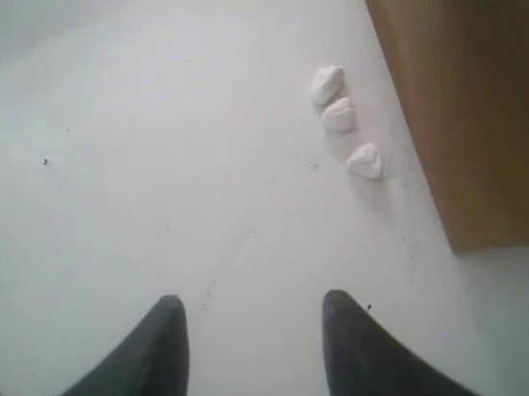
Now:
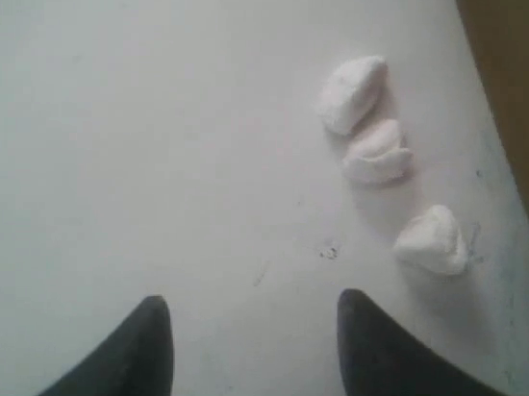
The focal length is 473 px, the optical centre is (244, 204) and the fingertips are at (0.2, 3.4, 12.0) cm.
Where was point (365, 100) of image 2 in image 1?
[332, 85]
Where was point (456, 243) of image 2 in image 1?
[376, 157]
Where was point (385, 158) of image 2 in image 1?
[342, 114]
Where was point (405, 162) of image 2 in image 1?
[353, 118]
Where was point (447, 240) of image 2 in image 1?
[372, 155]
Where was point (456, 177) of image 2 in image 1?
[379, 129]
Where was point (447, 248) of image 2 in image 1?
[371, 158]
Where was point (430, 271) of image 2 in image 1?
[363, 176]
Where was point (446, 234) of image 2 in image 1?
[372, 152]
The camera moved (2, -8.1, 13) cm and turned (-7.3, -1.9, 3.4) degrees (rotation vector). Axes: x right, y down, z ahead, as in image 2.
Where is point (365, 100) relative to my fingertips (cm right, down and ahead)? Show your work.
Same point in image 1: (332, 85)
Lens distortion: small
With the camera's turn undone = (332, 85) rotated by (7.3, 1.9, -3.4) degrees = (343, 12)
Shift in y = 12 - 100 = -88 px
Pixels from centre = 12 - 204 = -192 px
Depth = (focal length * move down - pixels from centre * move ahead) / shift = (473 * (-8.1) - (-192) * 13) / (-88) = (-3831.3 - (-2496)) / (-88) = -1335.3 / (-88) = 15.2 cm
Right of the camera = (x - centre x) * depth / focal length = (365 - 244) * 15.2 / 473 = 3.9 cm
Down from the camera = (y - centre y) * depth / focal length = (100 - 204) * 15.2 / 473 = -3.3 cm
From the fingertips = (right, down, depth) - fingertips = (3.9, -3.3, 15.2) - (0.2, 3.4, 12.0) = (3.7, -6.7, 3.2) cm
If I closed now, would that point be between the fingertips? no
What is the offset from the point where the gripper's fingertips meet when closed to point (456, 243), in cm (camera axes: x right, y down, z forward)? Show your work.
Same point in image 1: (376, 157)
Lens distortion: small
With the camera's turn undone = (376, 157) rotated by (7.3, 1.9, -3.4) degrees = (391, 86)
Shift in y = 86 - 243 = -157 px
Pixels from centre = 86 - 204 = -118 px
Depth = (focal length * move down - pixels from centre * move ahead) / shift = (473 * (-8.1) - (-118) * 13) / (-157) = (-3831.3 - (-1534)) / (-157) = -2297.3 / (-157) = 14.6 cm
Right of the camera = (x - centre x) * depth / focal length = (456 - 244) * 14.6 / 473 = 6.5 cm
Down from the camera = (y - centre y) * depth / focal length = (243 - 204) * 14.6 / 473 = 1.2 cm
From the fingertips = (right, down, depth) - fingertips = (6.5, 1.2, 14.6) - (0.2, 3.4, 12.0) = (6.3, -2.2, 2.6) cm
If I closed now, would that point be between the fingertips? no
